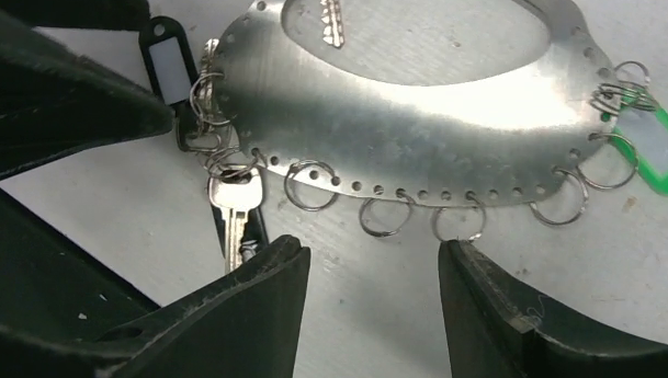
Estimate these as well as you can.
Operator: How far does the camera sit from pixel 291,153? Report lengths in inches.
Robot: 8.5
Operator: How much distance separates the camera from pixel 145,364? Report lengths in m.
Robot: 0.053
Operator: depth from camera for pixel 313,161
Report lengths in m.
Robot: 0.212
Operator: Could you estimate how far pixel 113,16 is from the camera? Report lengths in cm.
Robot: 19.6
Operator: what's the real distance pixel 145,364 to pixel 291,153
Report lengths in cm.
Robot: 16.5
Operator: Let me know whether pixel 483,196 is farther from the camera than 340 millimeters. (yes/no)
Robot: No
